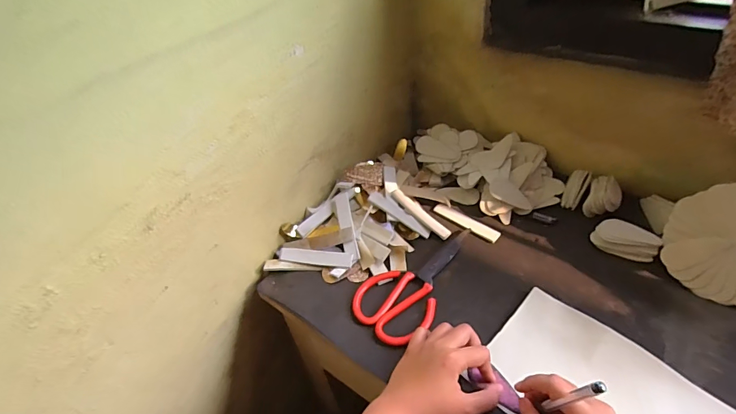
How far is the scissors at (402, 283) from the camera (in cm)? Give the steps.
Edges: (351, 302), (460, 247)
Real size parallel to the image plane ≈ 16.0 cm
Size in the image = √((460 - 351)² + (302 - 247)²) = 122 px
Focal length ≈ 390 px
Depth = focal length × real size / size in the image = 390 × 16.0 / 122 = 51.1 cm
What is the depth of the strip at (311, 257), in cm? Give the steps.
Edges: (278, 255), (353, 261)
Real size parallel to the image plane ≈ 10.7 cm
Size in the image = √((353 - 278)² + (261 - 255)²) = 75 px
Depth = focal length × real size / size in the image = 390 × 10.7 / 75 = 55.6 cm
